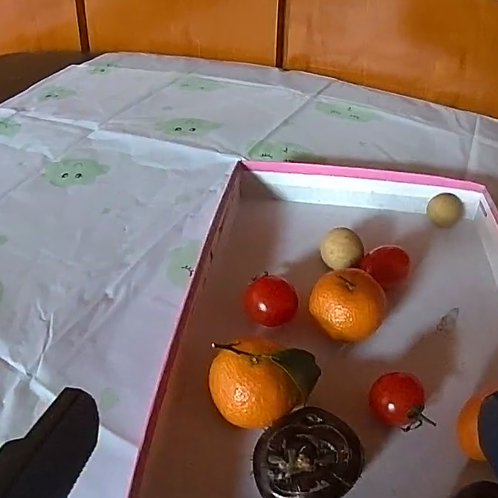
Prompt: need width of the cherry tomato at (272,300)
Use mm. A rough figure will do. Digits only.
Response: 28

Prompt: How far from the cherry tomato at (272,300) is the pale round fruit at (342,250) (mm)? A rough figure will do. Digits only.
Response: 58

